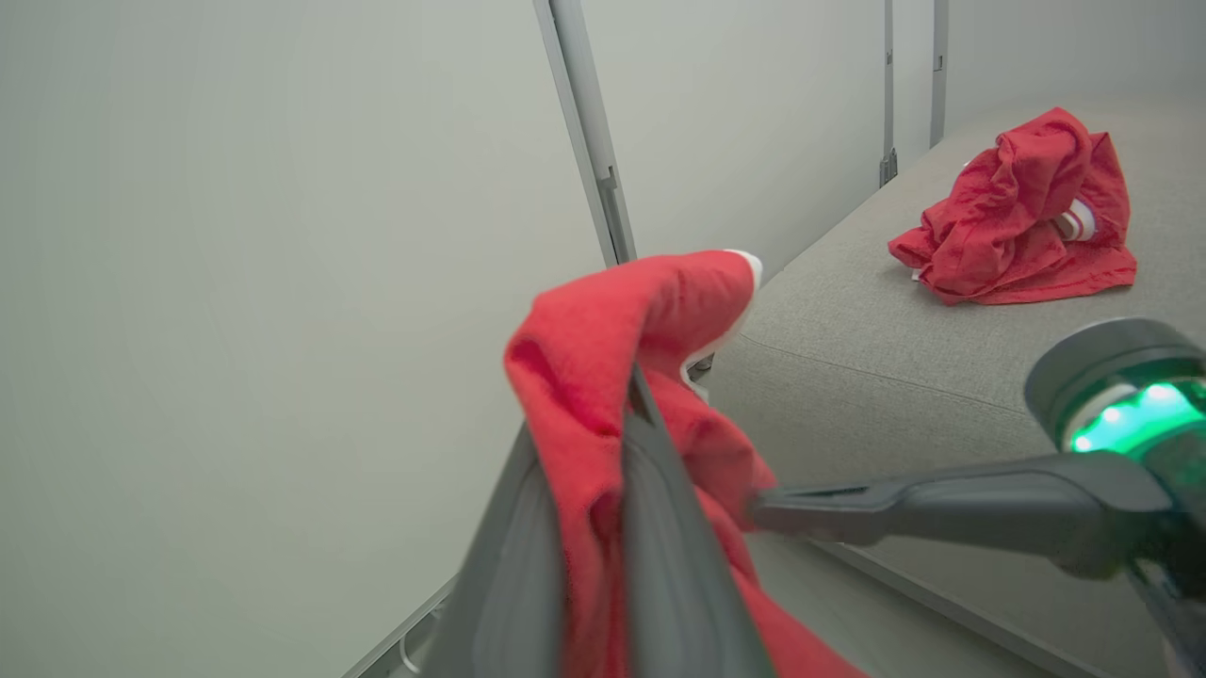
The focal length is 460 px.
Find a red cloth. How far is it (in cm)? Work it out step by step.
Position in the image: (985, 248)
Edge pixels: (998, 136), (1019, 302)
Span in the image = √((1019 - 998)² + (302 - 136)²) = 167 px
Real span ≈ 14.5 cm
Distance from the camera = focal length × real span / span in the image = 460 × 14.5 / 167 = 39.9 cm
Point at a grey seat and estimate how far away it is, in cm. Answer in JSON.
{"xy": [869, 378], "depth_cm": 41.6}
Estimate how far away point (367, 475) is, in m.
0.548
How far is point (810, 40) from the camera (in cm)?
101.7
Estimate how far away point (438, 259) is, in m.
0.560
